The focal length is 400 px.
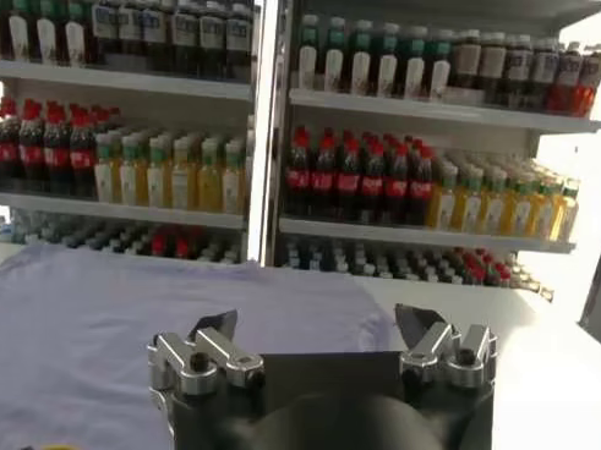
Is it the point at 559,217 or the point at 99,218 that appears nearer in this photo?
the point at 559,217

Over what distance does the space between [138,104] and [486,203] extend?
3.925ft

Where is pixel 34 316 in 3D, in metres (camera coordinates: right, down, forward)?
(-0.302, 0.104, 0.458)

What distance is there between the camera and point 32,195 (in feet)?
3.805

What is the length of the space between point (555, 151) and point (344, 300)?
1244 millimetres

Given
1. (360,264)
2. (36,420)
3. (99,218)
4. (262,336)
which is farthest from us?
(99,218)

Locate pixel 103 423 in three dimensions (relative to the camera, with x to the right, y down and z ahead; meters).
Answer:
(-0.156, 0.157, 0.317)

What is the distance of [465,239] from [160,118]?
3.601 ft

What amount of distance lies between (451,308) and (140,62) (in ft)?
3.322

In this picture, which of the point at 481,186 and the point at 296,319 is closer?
the point at 296,319

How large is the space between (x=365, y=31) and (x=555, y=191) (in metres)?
0.715

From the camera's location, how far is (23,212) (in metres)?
1.421

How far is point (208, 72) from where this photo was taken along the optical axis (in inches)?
44.00

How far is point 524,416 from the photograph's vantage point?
14.57 inches

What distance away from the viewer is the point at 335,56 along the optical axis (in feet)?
3.540

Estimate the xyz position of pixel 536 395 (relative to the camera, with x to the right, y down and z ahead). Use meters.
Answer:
(0.242, 0.175, 0.401)

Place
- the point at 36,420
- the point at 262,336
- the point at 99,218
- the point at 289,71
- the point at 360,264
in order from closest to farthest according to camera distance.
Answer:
the point at 36,420 → the point at 262,336 → the point at 289,71 → the point at 360,264 → the point at 99,218

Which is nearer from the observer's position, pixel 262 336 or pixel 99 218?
pixel 262 336

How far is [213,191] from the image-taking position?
117.0 cm

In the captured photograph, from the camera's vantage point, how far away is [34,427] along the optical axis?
30.5 cm

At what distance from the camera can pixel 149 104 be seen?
1417 millimetres

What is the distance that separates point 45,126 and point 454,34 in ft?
3.798

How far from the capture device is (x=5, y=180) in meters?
1.164
